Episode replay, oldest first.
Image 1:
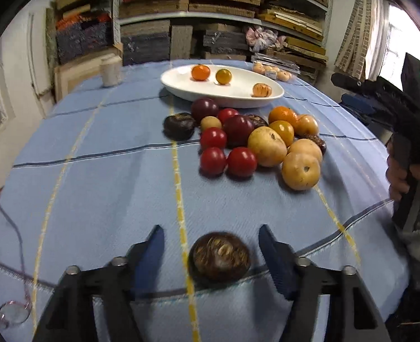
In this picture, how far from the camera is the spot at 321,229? approx. 136 millimeters
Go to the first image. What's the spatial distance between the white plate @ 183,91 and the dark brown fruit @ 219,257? approx. 233 millimeters
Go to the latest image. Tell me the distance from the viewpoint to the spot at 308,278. approx. 56 millimeters
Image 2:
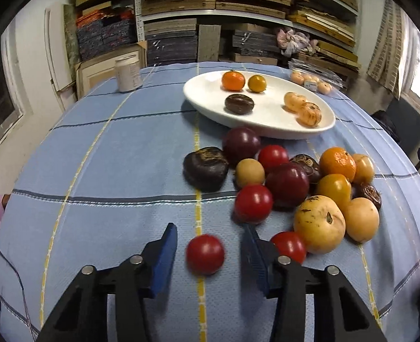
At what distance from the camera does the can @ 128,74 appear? approx. 327 millimeters
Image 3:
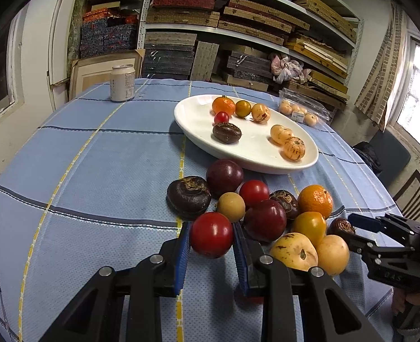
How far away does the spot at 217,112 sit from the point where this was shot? approx. 324 millimeters
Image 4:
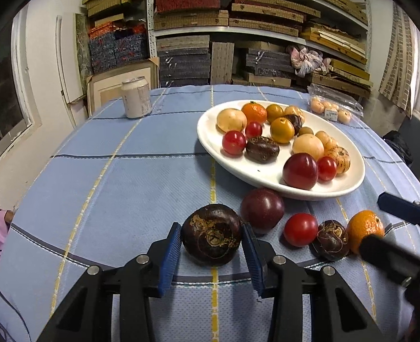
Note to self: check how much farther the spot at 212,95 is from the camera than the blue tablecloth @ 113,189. approx. 269 millimeters
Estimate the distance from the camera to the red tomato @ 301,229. approx. 120 millimeters
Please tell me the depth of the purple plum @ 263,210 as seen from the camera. approx. 130 millimeters
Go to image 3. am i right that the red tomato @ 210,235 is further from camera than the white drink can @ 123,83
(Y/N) N
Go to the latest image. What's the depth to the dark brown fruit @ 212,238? approx. 104 millimeters
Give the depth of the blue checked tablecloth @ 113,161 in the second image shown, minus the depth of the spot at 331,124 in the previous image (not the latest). -1289 millimeters
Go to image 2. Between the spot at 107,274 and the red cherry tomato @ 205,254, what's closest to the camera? the spot at 107,274
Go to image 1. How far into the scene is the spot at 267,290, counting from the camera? approx. 99 millimeters
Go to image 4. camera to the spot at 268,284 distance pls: approx. 62 millimeters
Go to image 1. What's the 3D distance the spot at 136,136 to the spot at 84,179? approx. 90 millimeters
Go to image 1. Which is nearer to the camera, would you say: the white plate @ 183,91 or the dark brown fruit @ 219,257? the dark brown fruit
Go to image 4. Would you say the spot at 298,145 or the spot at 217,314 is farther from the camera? the spot at 298,145
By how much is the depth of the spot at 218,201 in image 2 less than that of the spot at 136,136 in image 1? 64 millimeters
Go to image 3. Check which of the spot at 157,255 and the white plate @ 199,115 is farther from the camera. the white plate @ 199,115
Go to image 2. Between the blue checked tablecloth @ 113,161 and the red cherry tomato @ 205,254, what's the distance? approx. 160 millimeters
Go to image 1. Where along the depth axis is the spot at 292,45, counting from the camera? approx. 1081 millimeters
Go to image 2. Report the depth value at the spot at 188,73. approx. 442 millimeters
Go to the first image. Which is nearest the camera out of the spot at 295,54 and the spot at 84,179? the spot at 84,179
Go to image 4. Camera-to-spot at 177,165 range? approx. 222 millimeters
